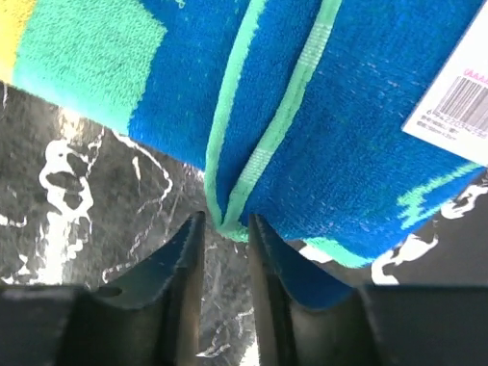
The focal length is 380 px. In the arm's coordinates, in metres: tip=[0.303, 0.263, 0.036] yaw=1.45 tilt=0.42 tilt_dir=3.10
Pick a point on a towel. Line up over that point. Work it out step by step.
Towel: pixel (269, 61)
Going straight down, the gripper lands at: (225, 219)
Offset right in the image ≈ 0.015 m
Offset up in the image ≈ 0.060 m
Image right, in the arm's axes = (cos(yaw), sin(yaw)) = (cos(1.45), sin(1.45)) = (0.121, 0.993)
Image up, in the arm's axes = (-sin(yaw), cos(yaw)) = (-0.993, 0.121)
Move = offset right × image right + offset up × image up = 0.015 × (0.121, 0.993) + 0.060 × (-0.993, 0.121) = (-0.058, 0.022) m
New position = tip + move = (0.303, 0.263) + (-0.058, 0.022) = (0.245, 0.285) m
Distance to move = √((-0.058)² + 0.022²) = 0.062 m
Already lined up (within 0.02 m)? 0.062 ≥ 0.02, so no
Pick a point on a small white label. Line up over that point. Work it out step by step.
Small white label: pixel (477, 105)
Going straight down, the gripper lands at: (225, 219)
Offset right in the image ≈ 0.075 m
Offset up in the image ≈ 0.051 m
Image right, in the arm's axes = (cos(yaw), sin(yaw)) = (cos(1.45), sin(1.45)) = (0.121, 0.993)
Image up, in the arm's axes = (-sin(yaw), cos(yaw)) = (-0.993, 0.121)
Move = offset right × image right + offset up × image up = 0.075 × (0.121, 0.993) + 0.051 × (-0.993, 0.121) = (-0.042, 0.081) m
New position = tip + move = (0.303, 0.263) + (-0.042, 0.081) = (0.261, 0.344) m
Distance to move = √((-0.042)² + 0.081²) = 0.091 m
Already lined up (within 0.02 m)? 0.091 ≥ 0.02, so no
